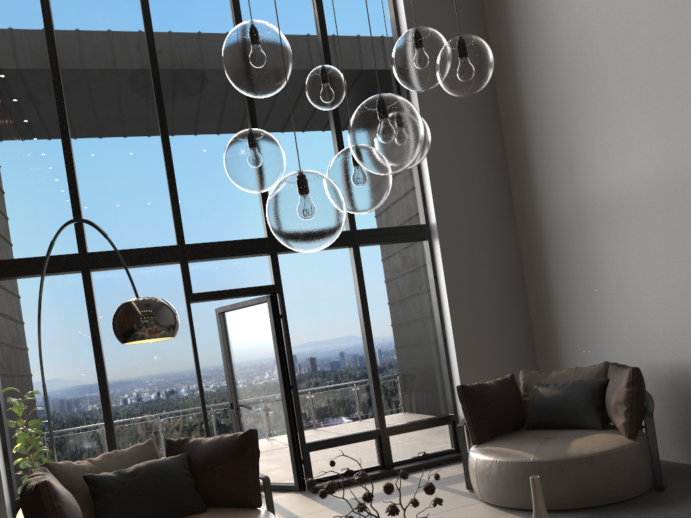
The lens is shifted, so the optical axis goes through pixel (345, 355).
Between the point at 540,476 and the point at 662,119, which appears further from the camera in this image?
the point at 662,119

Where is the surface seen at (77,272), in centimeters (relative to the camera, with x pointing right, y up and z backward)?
(-240, 74, -529)

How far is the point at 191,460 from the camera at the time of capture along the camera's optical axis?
12.9ft

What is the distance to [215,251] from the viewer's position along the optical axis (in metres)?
5.61

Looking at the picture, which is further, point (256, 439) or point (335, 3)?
point (335, 3)

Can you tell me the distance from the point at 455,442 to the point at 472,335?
115cm

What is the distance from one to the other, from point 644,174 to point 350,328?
2955mm

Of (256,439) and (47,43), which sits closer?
(256,439)

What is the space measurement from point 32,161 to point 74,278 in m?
1.10

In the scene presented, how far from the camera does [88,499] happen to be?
11.9ft

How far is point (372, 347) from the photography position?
6040 mm

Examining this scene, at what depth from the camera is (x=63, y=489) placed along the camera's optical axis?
3.16m

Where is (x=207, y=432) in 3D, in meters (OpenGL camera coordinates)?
(-1.29, -0.72, -5.52)

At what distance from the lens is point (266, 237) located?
580 cm

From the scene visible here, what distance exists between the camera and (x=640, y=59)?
4611 mm

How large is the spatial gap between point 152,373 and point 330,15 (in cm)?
413

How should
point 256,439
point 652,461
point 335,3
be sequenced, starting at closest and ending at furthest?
1. point 256,439
2. point 652,461
3. point 335,3

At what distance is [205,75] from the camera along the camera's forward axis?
5.76m

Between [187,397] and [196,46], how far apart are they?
11.2ft

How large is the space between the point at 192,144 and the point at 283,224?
179 inches

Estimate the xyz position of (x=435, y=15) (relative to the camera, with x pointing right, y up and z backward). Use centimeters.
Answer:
(95, 358, -623)

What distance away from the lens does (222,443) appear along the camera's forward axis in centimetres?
389

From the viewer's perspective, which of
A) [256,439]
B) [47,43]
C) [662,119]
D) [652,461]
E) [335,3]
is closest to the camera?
[256,439]
